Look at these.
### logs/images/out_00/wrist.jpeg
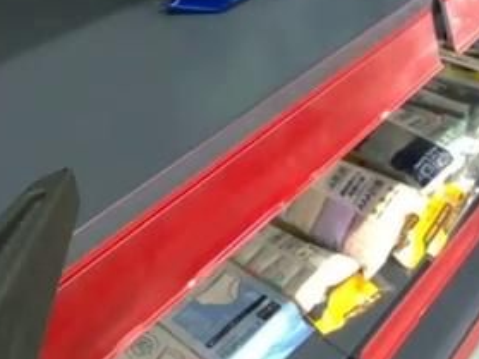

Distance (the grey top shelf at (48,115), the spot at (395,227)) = 20.6 inches.
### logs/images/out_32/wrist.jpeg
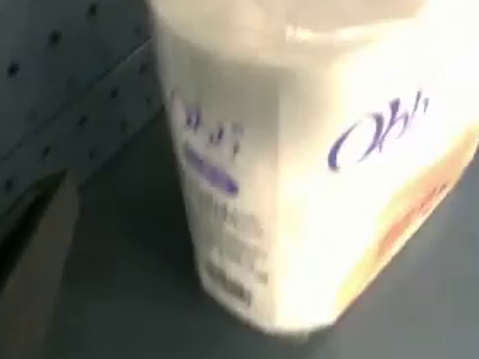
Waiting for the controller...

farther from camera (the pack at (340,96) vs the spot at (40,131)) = The spot at (40,131).
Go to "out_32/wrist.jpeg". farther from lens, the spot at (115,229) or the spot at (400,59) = The spot at (115,229).
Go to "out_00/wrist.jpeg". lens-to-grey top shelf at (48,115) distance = 10.8 inches.
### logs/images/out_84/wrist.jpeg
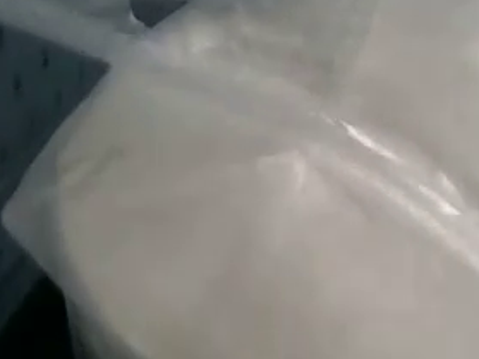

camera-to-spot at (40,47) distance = 12.6 inches.
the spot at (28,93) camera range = 12.4 inches.
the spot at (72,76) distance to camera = 13.6 inches.
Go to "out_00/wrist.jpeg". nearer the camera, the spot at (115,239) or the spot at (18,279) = The spot at (18,279).
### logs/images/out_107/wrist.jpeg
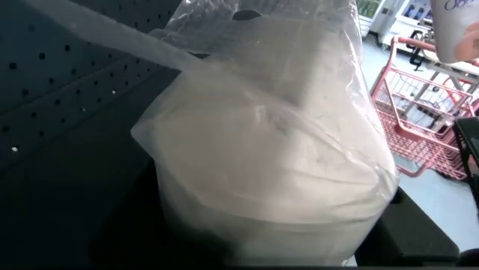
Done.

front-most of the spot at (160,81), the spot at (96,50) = The spot at (96,50).
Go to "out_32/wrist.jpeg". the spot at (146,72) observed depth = 13.2 inches.
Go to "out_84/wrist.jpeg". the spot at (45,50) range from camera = 12.8 inches.
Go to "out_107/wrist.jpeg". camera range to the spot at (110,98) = 12.9 inches.
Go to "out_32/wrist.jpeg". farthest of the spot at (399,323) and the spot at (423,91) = The spot at (399,323).
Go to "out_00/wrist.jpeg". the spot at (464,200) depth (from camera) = 29.6 inches.
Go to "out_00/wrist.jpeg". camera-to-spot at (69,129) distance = 10.4 inches.
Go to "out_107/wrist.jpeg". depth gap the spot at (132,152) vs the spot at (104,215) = 2.2 inches.
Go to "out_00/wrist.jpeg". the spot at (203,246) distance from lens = 9.7 inches.
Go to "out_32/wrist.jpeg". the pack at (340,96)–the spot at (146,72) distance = 8.4 inches.
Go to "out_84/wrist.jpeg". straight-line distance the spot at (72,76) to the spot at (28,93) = 1.5 inches.
